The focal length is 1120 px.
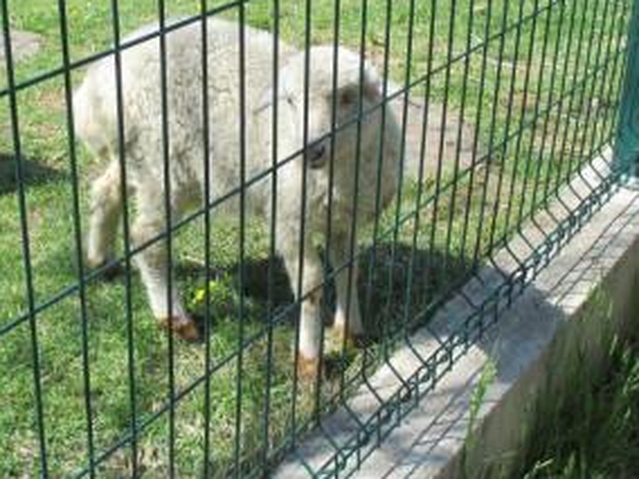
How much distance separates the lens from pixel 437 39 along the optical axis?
6641 millimetres

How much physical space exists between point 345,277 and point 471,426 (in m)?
0.98

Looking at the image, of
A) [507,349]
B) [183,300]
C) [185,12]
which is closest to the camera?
[507,349]

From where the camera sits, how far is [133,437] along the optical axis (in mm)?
2114

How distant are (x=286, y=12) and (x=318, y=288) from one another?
4.57m

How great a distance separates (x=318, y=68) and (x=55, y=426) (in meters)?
1.32

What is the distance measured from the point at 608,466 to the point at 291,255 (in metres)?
1.14

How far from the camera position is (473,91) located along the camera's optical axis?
621cm

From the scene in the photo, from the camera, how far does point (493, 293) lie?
138 inches

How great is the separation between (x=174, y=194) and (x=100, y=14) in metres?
3.78

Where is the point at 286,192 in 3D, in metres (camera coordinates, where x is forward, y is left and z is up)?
(3.60, 0.11, 0.15)

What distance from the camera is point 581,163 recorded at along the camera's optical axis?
435 cm

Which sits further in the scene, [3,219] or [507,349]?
[3,219]

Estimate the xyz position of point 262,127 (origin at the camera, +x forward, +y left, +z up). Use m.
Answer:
(3.58, 0.18, 0.36)

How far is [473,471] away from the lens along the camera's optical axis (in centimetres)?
308

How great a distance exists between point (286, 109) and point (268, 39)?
1.87 ft

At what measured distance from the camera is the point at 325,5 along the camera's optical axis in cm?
714

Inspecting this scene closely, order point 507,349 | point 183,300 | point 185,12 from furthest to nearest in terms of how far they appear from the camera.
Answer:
1. point 185,12
2. point 183,300
3. point 507,349

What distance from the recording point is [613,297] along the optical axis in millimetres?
3913

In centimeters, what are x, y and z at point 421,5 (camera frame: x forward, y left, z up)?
(748, -68, 156)

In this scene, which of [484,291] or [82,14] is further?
[82,14]

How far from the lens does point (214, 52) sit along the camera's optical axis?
368 centimetres

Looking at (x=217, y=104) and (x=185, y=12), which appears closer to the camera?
(x=217, y=104)
